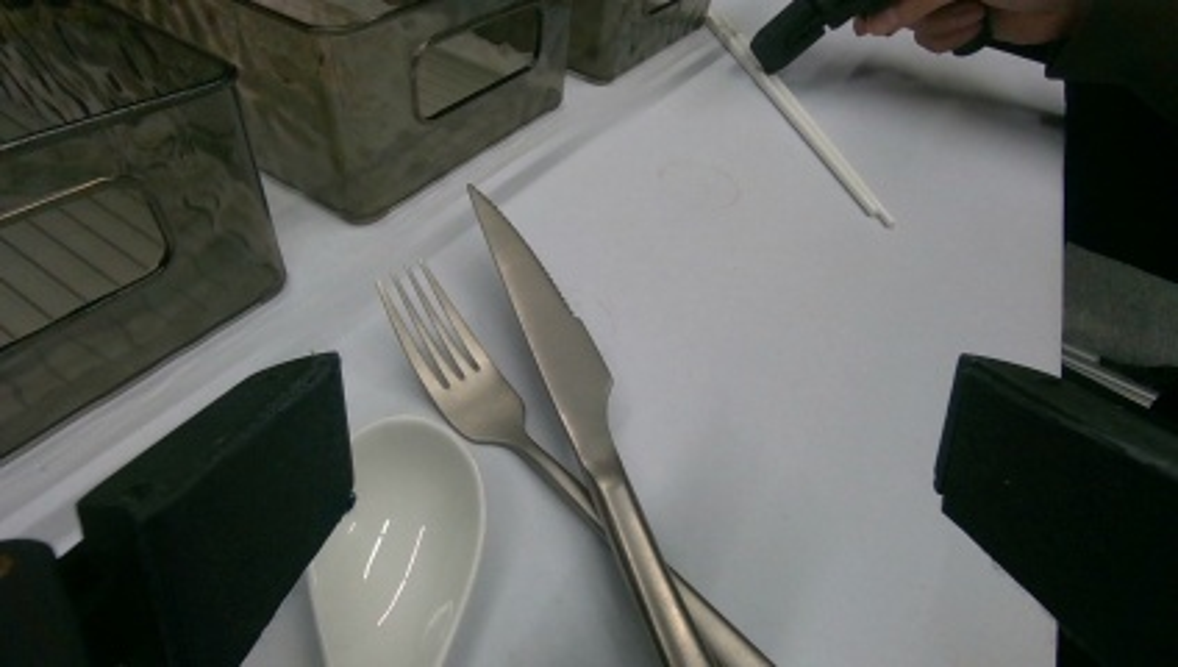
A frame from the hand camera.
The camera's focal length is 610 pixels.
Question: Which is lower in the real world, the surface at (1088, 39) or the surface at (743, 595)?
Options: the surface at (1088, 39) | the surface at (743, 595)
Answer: the surface at (743, 595)

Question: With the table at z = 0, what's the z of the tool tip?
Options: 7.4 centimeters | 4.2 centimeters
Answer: 7.4 centimeters

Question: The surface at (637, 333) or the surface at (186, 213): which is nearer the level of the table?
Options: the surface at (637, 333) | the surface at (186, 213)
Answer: the surface at (637, 333)

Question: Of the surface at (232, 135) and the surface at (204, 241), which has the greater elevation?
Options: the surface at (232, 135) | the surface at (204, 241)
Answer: the surface at (232, 135)

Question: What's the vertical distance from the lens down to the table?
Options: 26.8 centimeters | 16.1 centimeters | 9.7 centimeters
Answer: 16.1 centimeters

